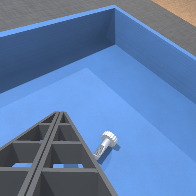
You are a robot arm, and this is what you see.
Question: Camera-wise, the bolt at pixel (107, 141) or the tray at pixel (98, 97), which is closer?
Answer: the bolt

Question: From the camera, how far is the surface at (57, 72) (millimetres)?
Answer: approximately 179 mm

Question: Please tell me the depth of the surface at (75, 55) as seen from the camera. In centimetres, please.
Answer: approximately 20 cm

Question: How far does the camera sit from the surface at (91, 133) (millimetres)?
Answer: approximately 145 mm

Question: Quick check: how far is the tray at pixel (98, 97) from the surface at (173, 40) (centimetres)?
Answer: approximately 18 cm

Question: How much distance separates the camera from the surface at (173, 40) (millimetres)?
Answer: approximately 284 mm

